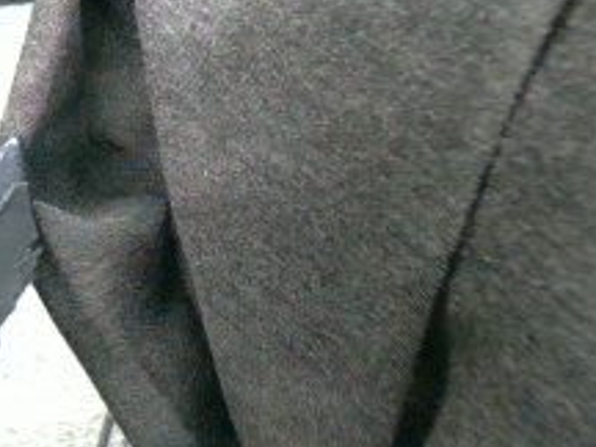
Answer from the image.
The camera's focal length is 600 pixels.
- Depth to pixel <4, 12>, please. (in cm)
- It's 116.4 cm away.
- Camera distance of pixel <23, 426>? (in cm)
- I'd say 75.2 cm.
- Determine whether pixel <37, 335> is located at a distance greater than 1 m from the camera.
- Nope
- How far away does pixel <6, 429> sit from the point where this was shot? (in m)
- About 0.749 m from the camera.
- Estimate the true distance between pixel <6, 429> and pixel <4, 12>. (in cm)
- About 83.8 cm, straight-line.
